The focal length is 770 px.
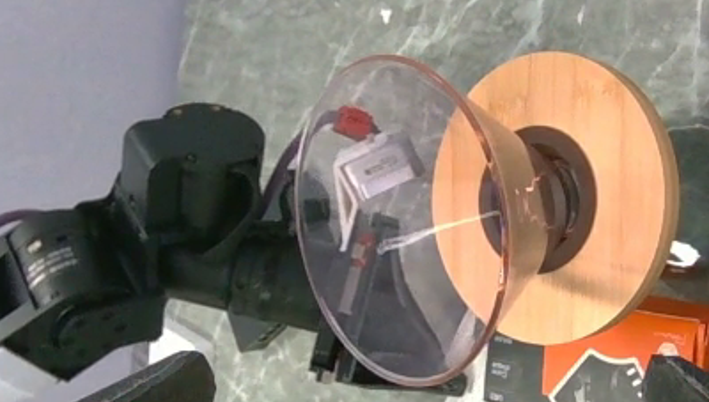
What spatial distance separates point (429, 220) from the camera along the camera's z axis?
0.273 meters

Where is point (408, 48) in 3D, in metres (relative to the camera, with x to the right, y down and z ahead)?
(0.042, -0.112, 0.584)

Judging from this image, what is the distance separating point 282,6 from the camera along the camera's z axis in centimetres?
71.4

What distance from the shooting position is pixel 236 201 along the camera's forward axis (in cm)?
43.4

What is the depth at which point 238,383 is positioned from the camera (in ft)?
2.564

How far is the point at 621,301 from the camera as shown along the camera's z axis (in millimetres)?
280

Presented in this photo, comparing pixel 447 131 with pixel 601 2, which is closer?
pixel 447 131

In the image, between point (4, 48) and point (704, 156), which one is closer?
point (704, 156)

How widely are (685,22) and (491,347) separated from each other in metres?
0.212

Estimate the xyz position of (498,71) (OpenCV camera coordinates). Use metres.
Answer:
(0.062, -0.055, 0.329)

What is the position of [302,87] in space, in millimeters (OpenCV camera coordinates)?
(-43, -97, 692)

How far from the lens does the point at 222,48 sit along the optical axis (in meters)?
0.797

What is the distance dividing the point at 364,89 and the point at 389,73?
0.60 inches

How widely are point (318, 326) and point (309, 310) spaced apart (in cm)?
1.3

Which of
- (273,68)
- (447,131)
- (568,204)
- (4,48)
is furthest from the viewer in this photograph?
(4,48)

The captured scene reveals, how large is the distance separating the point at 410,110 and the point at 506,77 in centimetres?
8.3

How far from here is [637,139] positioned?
10.85 inches

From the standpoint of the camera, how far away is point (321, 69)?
26.37 inches

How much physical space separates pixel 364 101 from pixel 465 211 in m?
0.052

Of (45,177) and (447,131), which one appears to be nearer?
(447,131)

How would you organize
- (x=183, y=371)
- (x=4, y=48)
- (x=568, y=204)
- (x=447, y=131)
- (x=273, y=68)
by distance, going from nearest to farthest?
(x=183, y=371) < (x=447, y=131) < (x=568, y=204) < (x=273, y=68) < (x=4, y=48)

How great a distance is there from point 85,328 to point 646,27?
0.347m

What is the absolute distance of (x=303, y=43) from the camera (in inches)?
27.10
